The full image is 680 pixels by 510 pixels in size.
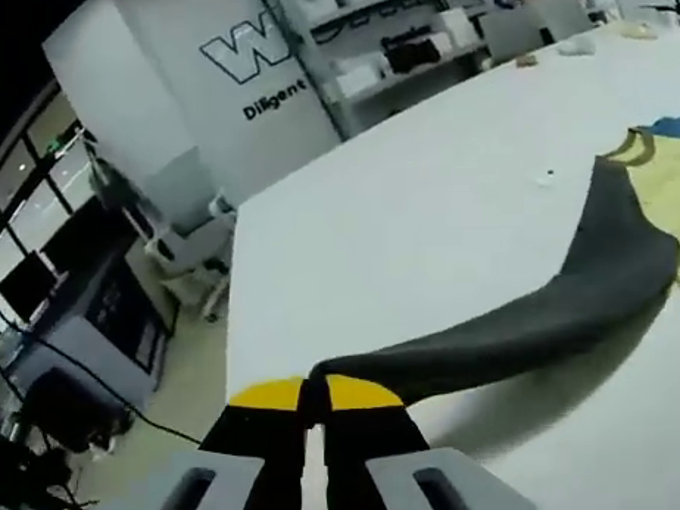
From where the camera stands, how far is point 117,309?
4.850 feet

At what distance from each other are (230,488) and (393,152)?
0.649 metres

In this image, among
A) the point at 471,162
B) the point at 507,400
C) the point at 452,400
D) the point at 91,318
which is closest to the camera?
the point at 507,400

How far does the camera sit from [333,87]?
1.648 m

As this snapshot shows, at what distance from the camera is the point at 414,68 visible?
67.46 inches

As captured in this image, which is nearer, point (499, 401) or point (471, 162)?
point (499, 401)

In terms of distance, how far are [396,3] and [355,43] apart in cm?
56.9

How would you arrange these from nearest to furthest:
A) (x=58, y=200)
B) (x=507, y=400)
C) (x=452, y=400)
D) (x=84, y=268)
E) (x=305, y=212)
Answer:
(x=507, y=400) < (x=452, y=400) < (x=305, y=212) < (x=84, y=268) < (x=58, y=200)

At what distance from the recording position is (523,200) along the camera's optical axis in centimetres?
32.8

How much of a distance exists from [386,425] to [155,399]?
191.6 centimetres

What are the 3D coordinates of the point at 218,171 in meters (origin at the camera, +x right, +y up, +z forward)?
(-0.941, 0.649, 2.241)

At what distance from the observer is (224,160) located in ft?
7.320

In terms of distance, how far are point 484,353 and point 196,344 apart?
1.897m

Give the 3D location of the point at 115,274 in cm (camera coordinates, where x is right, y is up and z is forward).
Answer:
(-139.3, -14.0, 158.5)

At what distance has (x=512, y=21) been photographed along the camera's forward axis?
1.450 metres

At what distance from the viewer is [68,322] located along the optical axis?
1144mm

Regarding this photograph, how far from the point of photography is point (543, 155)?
37.0 centimetres

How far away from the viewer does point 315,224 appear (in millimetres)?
533

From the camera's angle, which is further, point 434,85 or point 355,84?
point 434,85

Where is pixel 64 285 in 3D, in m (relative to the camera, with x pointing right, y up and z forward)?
(-2.147, -0.284, 1.730)

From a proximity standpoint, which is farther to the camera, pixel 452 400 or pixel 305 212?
pixel 305 212

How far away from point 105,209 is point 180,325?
3.335 feet

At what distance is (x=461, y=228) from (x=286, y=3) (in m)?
1.748
